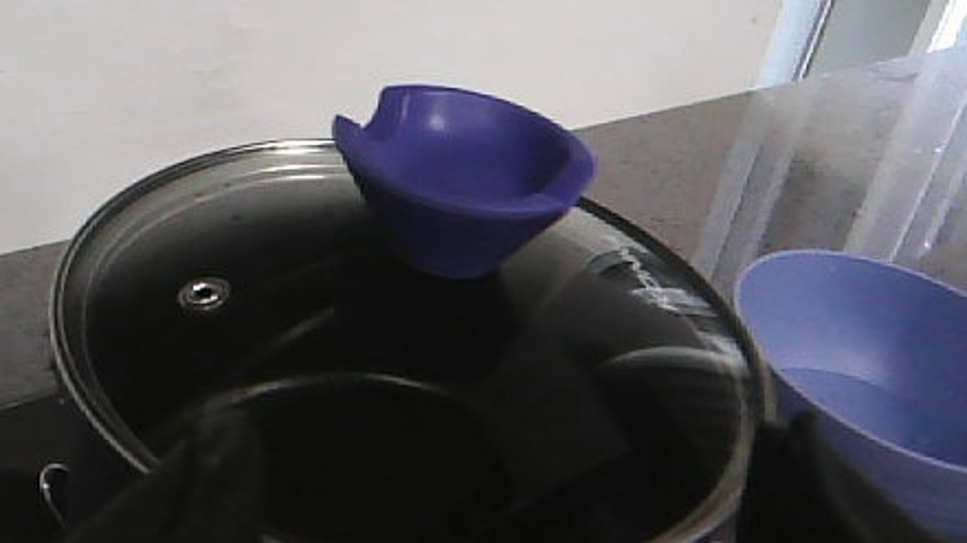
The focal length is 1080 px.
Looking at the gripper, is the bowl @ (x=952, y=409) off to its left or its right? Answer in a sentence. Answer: The side of the gripper that the bowl @ (x=952, y=409) is on is the right.
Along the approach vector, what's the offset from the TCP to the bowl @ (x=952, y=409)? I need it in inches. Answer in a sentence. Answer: Moving straight along its axis, the tool tip reaches the level of the bowl @ (x=952, y=409) after 13.1 inches.
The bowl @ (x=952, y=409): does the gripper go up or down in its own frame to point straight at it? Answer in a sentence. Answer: In the tool frame, the vertical direction toward the bowl @ (x=952, y=409) is down.
